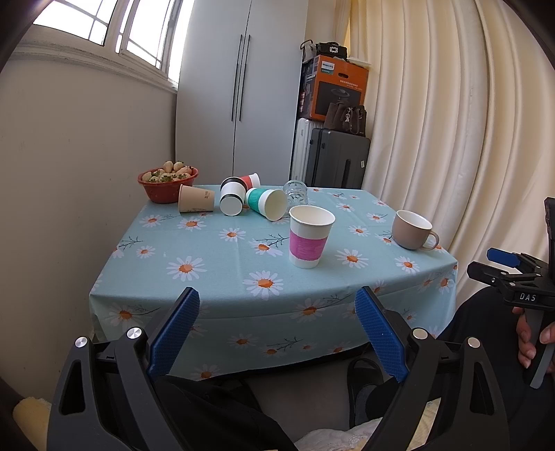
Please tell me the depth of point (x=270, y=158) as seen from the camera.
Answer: About 176.0 cm.
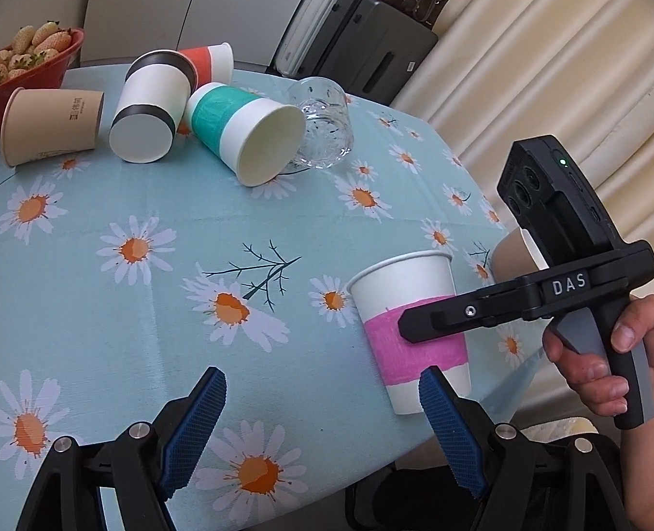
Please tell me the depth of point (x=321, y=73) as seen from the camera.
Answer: About 104.6 cm.
